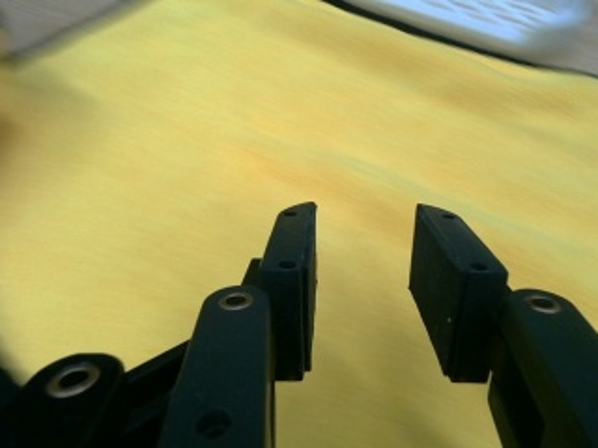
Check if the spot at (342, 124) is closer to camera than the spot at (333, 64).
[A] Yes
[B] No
[A]
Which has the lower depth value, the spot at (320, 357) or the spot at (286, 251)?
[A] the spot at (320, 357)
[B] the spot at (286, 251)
[B]
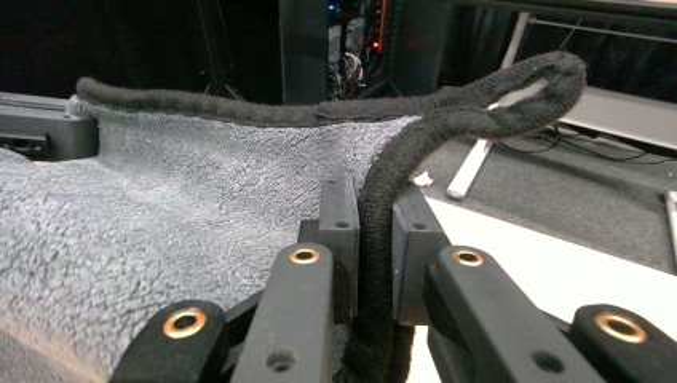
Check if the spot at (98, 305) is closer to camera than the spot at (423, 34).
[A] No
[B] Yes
[B]
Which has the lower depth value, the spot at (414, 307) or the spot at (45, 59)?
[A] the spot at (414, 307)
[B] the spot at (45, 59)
[A]
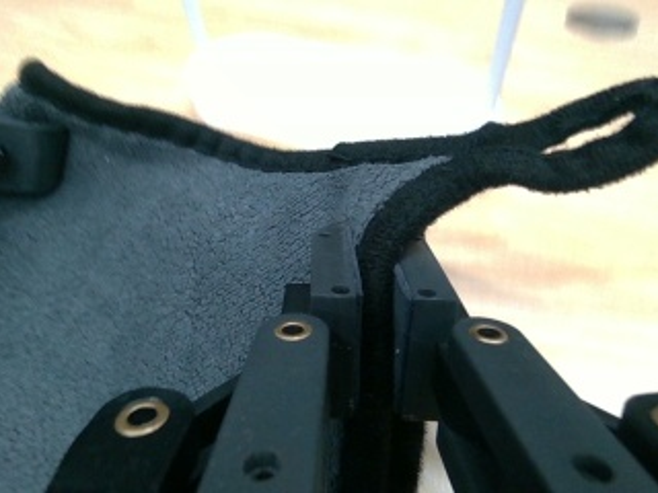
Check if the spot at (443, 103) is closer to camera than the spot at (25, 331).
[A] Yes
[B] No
[B]
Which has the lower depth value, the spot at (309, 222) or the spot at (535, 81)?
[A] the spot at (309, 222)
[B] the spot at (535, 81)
[A]
